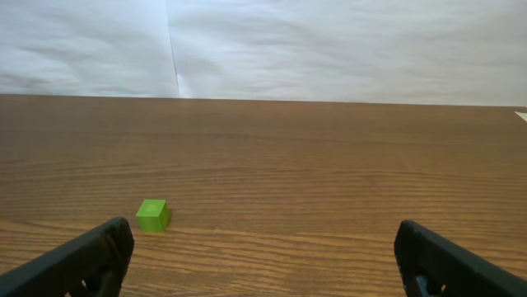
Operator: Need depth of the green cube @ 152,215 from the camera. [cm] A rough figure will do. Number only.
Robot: 30
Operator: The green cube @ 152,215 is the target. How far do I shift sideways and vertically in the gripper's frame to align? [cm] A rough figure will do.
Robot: left 12, down 13
